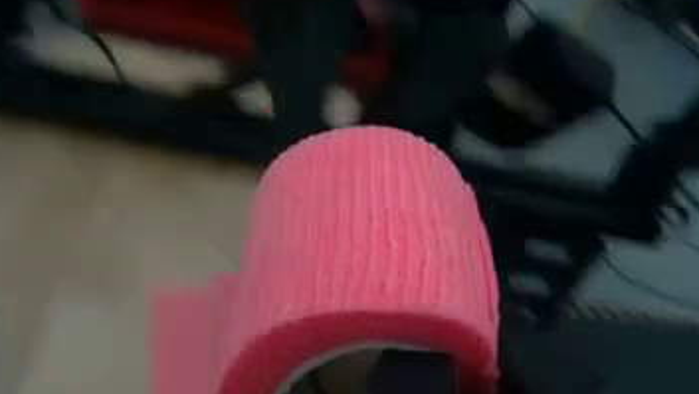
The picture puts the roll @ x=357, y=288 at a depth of 87 millimeters.
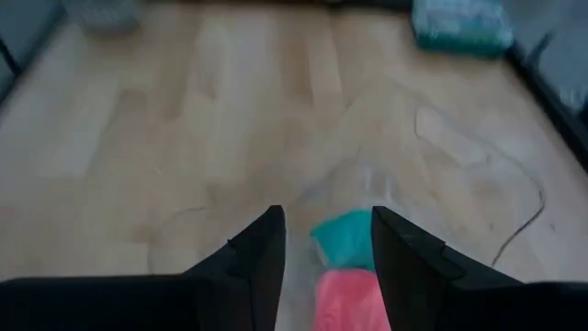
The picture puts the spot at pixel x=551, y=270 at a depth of 305 millimeters.
